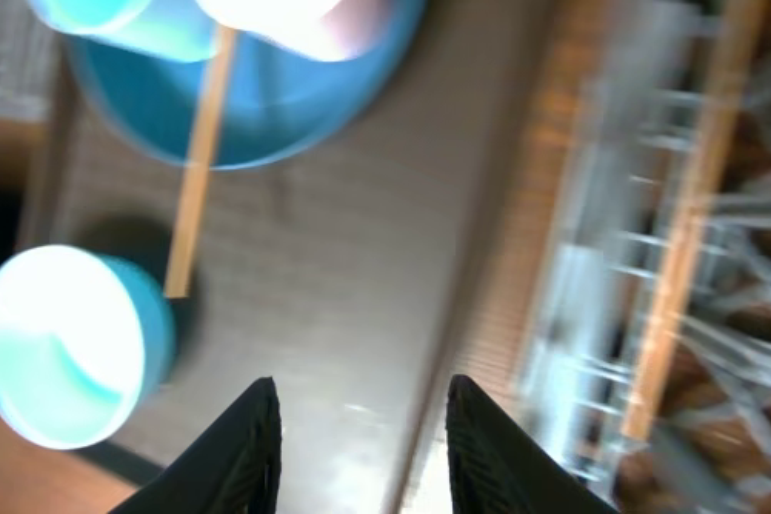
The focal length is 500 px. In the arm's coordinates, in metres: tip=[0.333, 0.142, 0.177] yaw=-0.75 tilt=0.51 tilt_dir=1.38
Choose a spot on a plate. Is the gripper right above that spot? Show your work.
Plate: at (297, 97)
Spot straight below the gripper: (451, 299)
Error right in the image ≈ -0.089 m
Error up in the image ≈ 0.116 m
Image right, in the arm's axes = (cos(yaw), sin(yaw)) = (cos(-0.75), sin(-0.75)) = (0.732, -0.682)
Image up, in the arm's axes = (-sin(yaw), cos(yaw)) = (0.682, 0.732)
Move = error right × image right + error up × image up = -0.089 × (0.732, -0.682) + 0.116 × (0.682, 0.732) = (0.014, 0.146) m
Goal = tip + move = (0.333, 0.142) + (0.014, 0.146) = (0.347, 0.288) m
Length of the move = √(0.014² + 0.146²) = 0.147 m
Lined up (within 0.02 m)? 0.147 ≥ 0.02, so no
